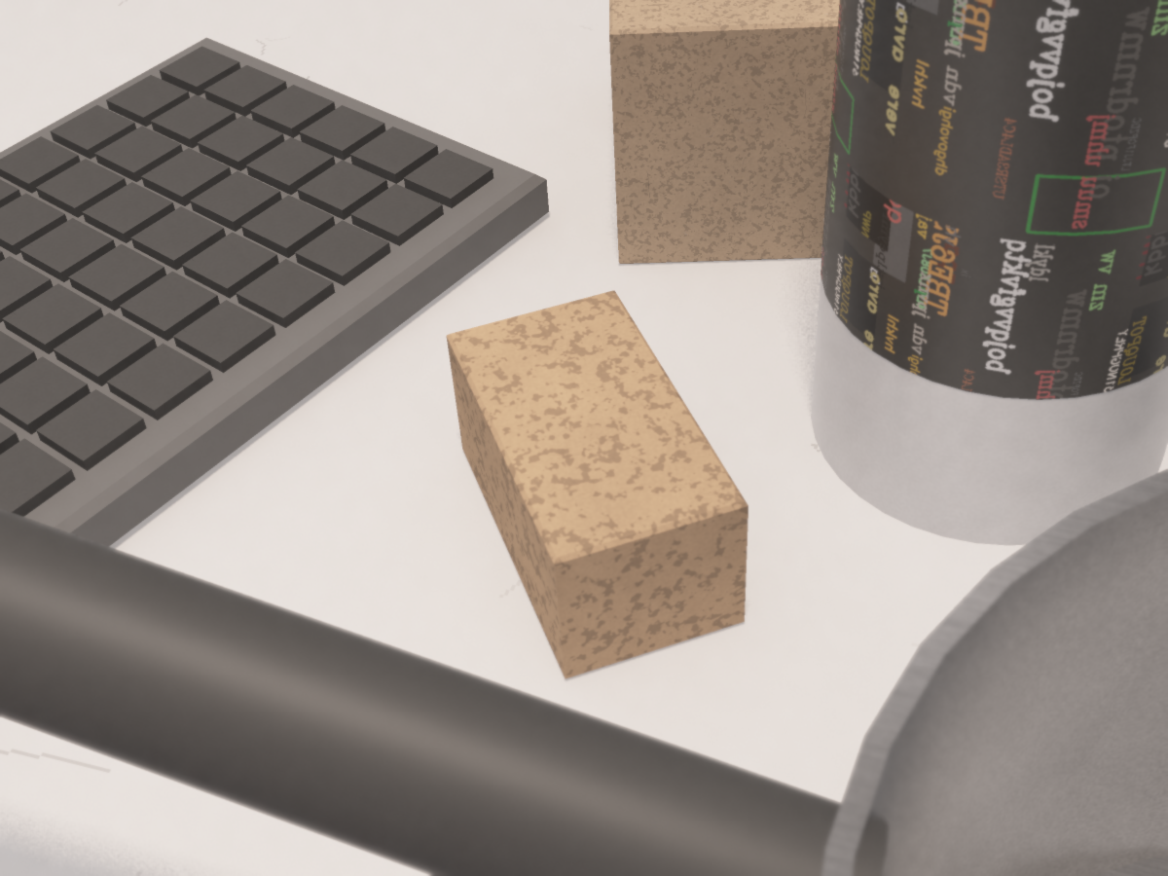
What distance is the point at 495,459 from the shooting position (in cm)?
30.0

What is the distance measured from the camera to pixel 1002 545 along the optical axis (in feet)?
1.026

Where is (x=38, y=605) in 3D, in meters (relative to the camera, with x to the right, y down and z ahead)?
(-0.059, 0.018, 0.167)

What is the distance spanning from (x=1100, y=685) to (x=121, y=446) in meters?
0.206

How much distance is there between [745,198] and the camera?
372 mm

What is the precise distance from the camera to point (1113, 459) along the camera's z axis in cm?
30.1

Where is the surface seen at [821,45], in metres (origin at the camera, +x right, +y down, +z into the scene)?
(0.053, -0.088, 0.343)

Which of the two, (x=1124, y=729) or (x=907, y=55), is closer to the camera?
(x=1124, y=729)

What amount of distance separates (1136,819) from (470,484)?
151mm

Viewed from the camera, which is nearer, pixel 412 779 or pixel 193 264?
pixel 412 779

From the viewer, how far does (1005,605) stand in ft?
0.605

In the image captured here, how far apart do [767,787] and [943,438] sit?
14.8 centimetres

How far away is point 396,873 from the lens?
26.5cm

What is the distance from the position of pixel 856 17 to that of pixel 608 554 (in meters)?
0.102

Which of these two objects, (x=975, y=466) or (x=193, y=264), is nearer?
(x=975, y=466)

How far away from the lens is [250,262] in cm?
36.7

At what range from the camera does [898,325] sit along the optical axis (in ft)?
0.943
